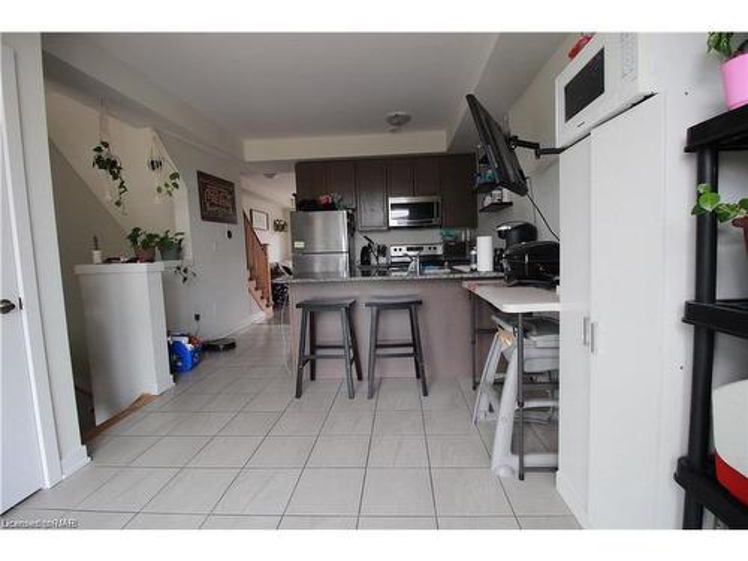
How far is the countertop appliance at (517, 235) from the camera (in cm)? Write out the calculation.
Opposite edges: (498, 237), (536, 227)
True size ≈ 30.7 cm
Size in the image = sqrt((536 - 498)^2 + (237 - 227)^2) = 39 px
Focal length ≈ 360 px
Depth = focal length * true size / size in the image = 360 * 30.7 / 39 = 283.4 cm
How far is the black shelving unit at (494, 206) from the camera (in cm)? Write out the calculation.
Opposite edges: (479, 210), (513, 204)
True size ≈ 35.8 cm
Size in the image = sqrt((513 - 479)^2 + (210 - 204)^2) = 35 px
Depth = focal length * true size / size in the image = 360 * 35.8 / 35 = 368.2 cm
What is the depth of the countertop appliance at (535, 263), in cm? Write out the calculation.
Opposite edges: (503, 263), (559, 263)
True size ≈ 30.5 cm
Size in the image = 559 - 503 = 56 px
Depth = focal length * true size / size in the image = 360 * 30.5 / 56 = 196.1 cm
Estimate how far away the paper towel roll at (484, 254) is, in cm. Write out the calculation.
Opposite edges: (484, 235), (484, 272)
True size ≈ 29.3 cm
Size in the image = 272 - 235 = 37 px
Depth = focal length * true size / size in the image = 360 * 29.3 / 37 = 285.1 cm
